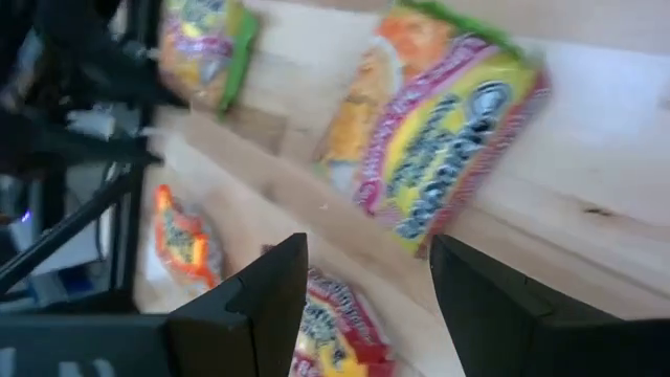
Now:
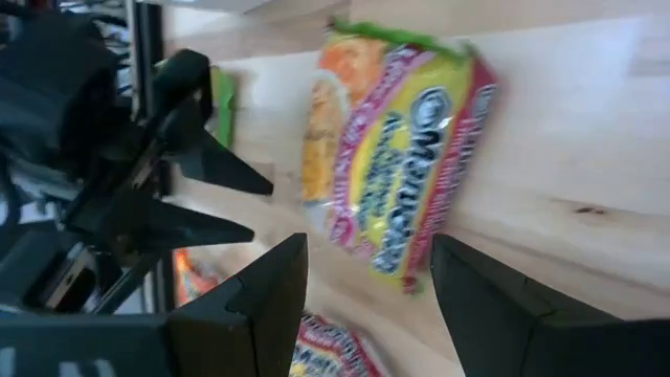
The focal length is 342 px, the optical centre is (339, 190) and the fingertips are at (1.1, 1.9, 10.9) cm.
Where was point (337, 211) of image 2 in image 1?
[366, 175]
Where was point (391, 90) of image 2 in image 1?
[452, 74]
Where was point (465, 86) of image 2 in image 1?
[527, 86]
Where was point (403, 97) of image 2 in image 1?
[465, 83]
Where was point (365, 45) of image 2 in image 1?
[432, 24]
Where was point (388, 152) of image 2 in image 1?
[438, 130]
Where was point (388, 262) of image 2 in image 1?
[413, 228]
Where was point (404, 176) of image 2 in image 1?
[449, 155]
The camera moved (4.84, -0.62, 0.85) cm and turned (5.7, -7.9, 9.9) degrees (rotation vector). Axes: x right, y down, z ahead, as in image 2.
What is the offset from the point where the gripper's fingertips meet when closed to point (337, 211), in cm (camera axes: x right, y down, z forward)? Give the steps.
Match in image 1: (366, 175)
Lens distortion: small
Corrected for the turn = (366, 175) rotated by (-5.7, 7.9, -9.9) degrees = (414, 200)
Disparity in x = 414 − 337 = 77 px
Pixels from centre = 414 − 339 = 75 px
Depth = (focal length × move right − pixels from centre × move ahead) / disparity = (342 × 4.84 − 75 × 0.85) / 77 = (1655.28 − 63.75) / 77 = 1591.53 / 77 = 20.7 cm
Right of the camera = (x − centre x) × depth / focal length = (337 − 339) × 20.7 / 342 = -0.1 cm
Down from the camera = (y − centre y) × depth / focal length = (211 − 190) × 20.7 / 342 = 1.3 cm
From the fingertips = (right, down, depth) − fingertips = (-0.1, 1.3, 20.7) − (1.1, 1.9, 10.9) = (-1.2, -0.6, 9.8) cm
Between the fingers? no
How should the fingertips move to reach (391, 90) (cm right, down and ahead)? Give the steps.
Match in image 1: (452, 74)
Lens distortion: small
Corrected for the turn = (452, 74) rotated by (-5.7, 7.9, -9.9) degrees = (483, 84)
Disparity in x = 483 − 391 = 92 px
Pixels from centre = 483 − 339 = 144 px
Depth = (focal length × move right − pixels from centre × move ahead) / disparity = (342 × 4.84 − 144 × 0.85) / 92 = (1655.28 − 122.4) / 92 = 1532.88 / 92 = 16.7 cm
Right of the camera = (x − centre x) × depth / focal length = (391 − 339) × 16.7 / 342 = 2.5 cm
Down from the camera = (y − centre y) × depth / focal length = (90 − 190) × 16.7 / 342 = -4.9 cm
From the fingertips = (right, down, depth) − fingertips = (2.5, -4.9, 16.7) − (1.1, 1.9, 10.9) = (1.4, -6.8, 5.8) cm
Between the fingers? no
